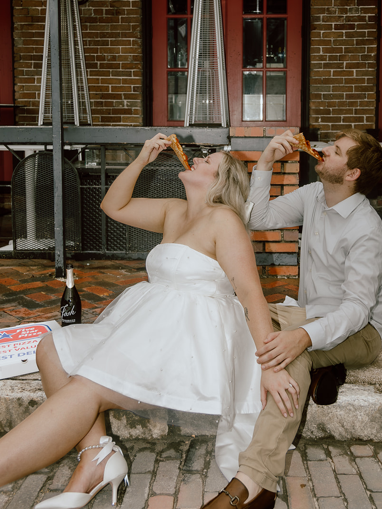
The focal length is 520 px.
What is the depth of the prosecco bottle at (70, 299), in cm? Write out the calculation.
Opposite edges: (71, 264), (70, 324)
True size ~ 28.8 cm
Size in the image = sqrt((71 - 70)**2 + (324 - 264)**2) = 60 px
Depth = focal length * true size / size in the image = 520 * 28.8 / 60 = 249.6 cm
